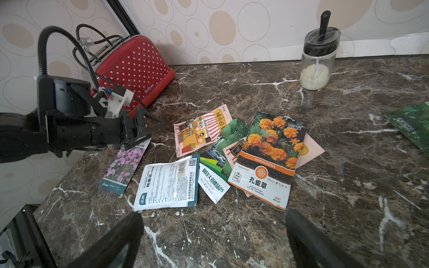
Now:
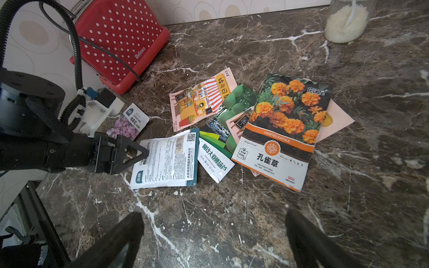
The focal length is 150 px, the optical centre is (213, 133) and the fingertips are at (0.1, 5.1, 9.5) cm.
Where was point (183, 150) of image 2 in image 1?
[185, 174]
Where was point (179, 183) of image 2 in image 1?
[180, 204]
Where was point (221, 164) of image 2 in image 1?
[219, 186]
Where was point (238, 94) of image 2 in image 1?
[233, 127]
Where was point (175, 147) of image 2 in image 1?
[177, 171]
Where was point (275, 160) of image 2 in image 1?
[264, 183]
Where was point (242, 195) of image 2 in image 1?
[236, 214]
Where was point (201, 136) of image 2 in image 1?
[201, 162]
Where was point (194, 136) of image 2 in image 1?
[195, 162]
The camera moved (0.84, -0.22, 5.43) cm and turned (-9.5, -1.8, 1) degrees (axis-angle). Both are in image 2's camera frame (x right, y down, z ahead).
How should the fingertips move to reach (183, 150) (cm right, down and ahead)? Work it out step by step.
In image 1: (185, 174)
Lens distortion: small
Corrected for the turn = (185, 174) rotated by (9.5, 1.8, -1) degrees = (191, 148)
Parallax in x = 191 - 183 = 8 px, too small to triangulate
Depth ~ 30.7 cm
Right of the camera ~ -6.2 cm
Down from the camera ~ 3.3 cm
From the fingertips = (right, down, depth) - fingertips = (-6.2, 3.3, 30.7) - (0.1, 5.1, 9.5) = (-6.3, -1.8, 21.2) cm
Would the fingertips close on that exact spot? no
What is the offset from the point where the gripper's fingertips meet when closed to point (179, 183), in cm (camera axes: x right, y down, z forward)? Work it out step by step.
In image 1: (180, 204)
Lens distortion: small
Corrected for the turn = (180, 204) rotated by (9.5, 1.8, -1) degrees = (188, 176)
Parallax in x = 188 - 179 = 9 px, too small to triangulate
Depth ~ 28.7 cm
Right of the camera ~ -6.6 cm
Down from the camera ~ 9.0 cm
From the fingertips = (right, down, depth) - fingertips = (-6.6, 9.0, 28.7) - (0.1, 5.1, 9.5) = (-6.7, 3.9, 19.2) cm
Would the fingertips close on that exact spot? no
